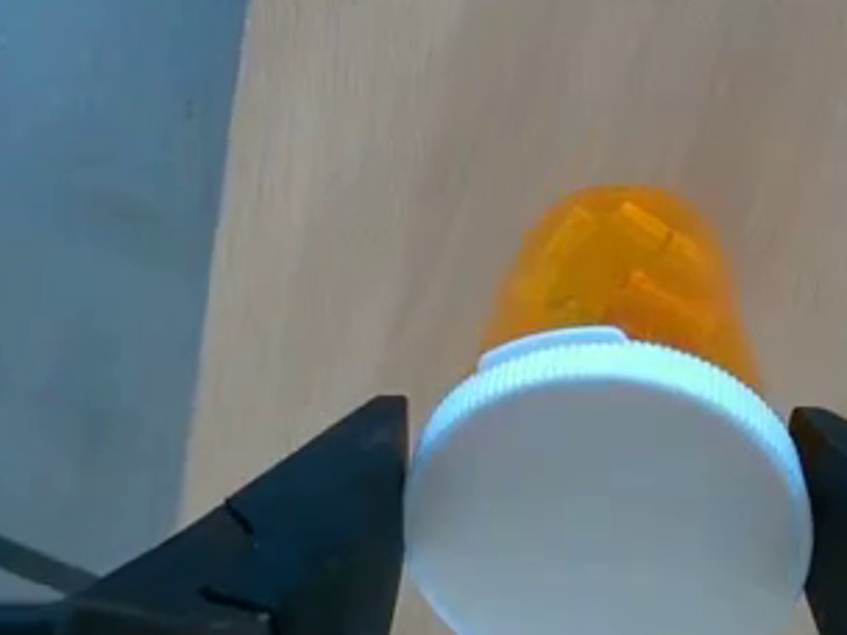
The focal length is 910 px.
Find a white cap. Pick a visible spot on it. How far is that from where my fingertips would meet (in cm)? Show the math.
Where the fingertips would meet: at (612, 450), depth ≈ 11.0 cm
White cap: at (605, 494), depth ≈ 9.2 cm
Ahead = object depth - fingertip depth = 9.2 - 11.0 = -1.8 cm
Right of the fingertips ≈ -0.2 cm
Down from the fingertips ≈ 0.2 cm
Total distance = √(ahead² + right² + down²) = √((-1.8)² + (-0.2)² + 0.2²) = 1.8 cm
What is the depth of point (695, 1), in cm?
17.3
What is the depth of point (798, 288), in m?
0.181
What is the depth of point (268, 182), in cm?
20.8
